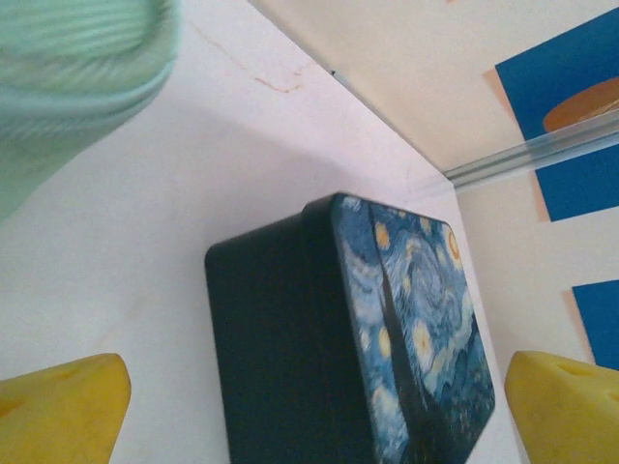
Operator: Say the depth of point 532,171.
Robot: Its depth is about 670 mm.
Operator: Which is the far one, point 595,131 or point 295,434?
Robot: Farther: point 595,131
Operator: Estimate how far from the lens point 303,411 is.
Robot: Maybe 140 mm.
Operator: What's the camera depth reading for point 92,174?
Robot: The camera is 148 mm from point 92,174.
